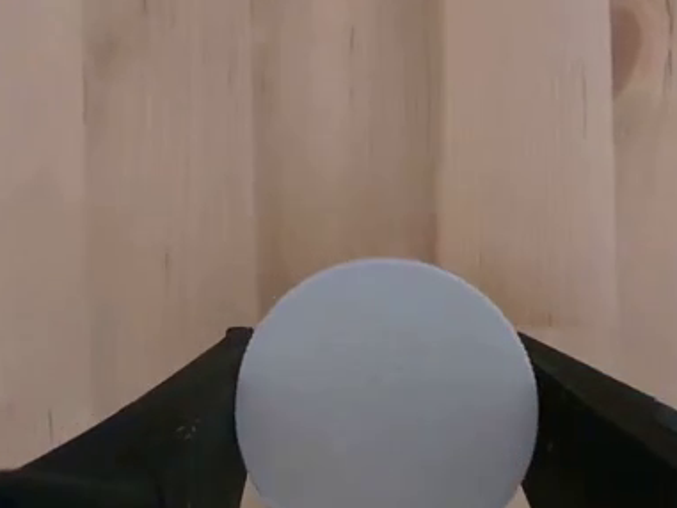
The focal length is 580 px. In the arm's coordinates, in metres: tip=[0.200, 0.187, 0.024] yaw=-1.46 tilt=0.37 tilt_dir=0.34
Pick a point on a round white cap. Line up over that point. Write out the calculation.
Round white cap: at (384, 407)
Spot straight below the gripper: (384, 348)
Offset right in the image ≈ 0.001 m
Offset up in the image ≈ -0.004 m
Image right, in the arm's axes = (cos(yaw), sin(yaw)) = (cos(-1.46), sin(-1.46)) = (0.111, -0.994)
Image up, in the arm's axes = (-sin(yaw), cos(yaw)) = (0.994, 0.111)
Move = offset right × image right + offset up × image up = 0.001 × (0.111, -0.994) + (-0.004) × (0.994, 0.111) = (-0.004, -0.001) m
New position = tip + move = (0.200, 0.187) + (-0.004, -0.001) = (0.196, 0.186) m
Length of the move = √((-0.004)² + (-0.001)²) = 0.004 m
Lined up before moving (within 0.02 m)? 0.004 < 0.02, so yes
